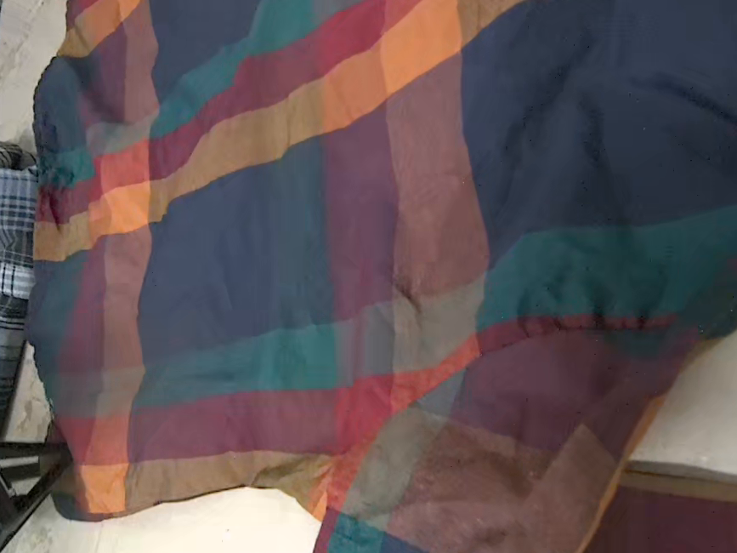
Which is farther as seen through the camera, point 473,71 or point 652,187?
point 473,71

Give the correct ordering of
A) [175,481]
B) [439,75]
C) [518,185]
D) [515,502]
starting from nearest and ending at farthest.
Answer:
[515,502] < [518,185] < [439,75] < [175,481]

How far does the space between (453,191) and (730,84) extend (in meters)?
0.112

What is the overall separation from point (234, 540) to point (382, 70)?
276mm

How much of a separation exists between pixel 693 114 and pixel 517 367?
11.4 centimetres

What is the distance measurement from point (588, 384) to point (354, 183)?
16.7cm

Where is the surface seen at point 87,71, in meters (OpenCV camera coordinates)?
(-0.270, -0.184, 0.536)

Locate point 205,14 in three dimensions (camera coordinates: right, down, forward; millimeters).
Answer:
(-129, -191, 447)

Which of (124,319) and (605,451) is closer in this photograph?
(605,451)

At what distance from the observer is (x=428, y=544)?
0.199 metres

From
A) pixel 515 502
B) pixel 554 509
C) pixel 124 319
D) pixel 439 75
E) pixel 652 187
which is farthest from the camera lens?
pixel 124 319

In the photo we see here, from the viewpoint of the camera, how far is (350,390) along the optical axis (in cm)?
29.8

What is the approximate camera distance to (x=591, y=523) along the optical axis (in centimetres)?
16.9

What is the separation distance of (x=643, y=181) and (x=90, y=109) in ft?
1.535

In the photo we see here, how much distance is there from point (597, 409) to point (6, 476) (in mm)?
410

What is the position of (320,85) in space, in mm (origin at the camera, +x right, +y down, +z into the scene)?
(-30, -107, 350)

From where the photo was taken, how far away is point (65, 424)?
1.453 feet

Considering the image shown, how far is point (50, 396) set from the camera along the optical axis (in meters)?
0.469

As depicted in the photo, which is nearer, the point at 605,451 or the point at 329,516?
the point at 605,451

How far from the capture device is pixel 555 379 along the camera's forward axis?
0.217 meters

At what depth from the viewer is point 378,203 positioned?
1.023ft

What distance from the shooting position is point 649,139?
0.792ft

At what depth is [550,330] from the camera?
23.4 centimetres
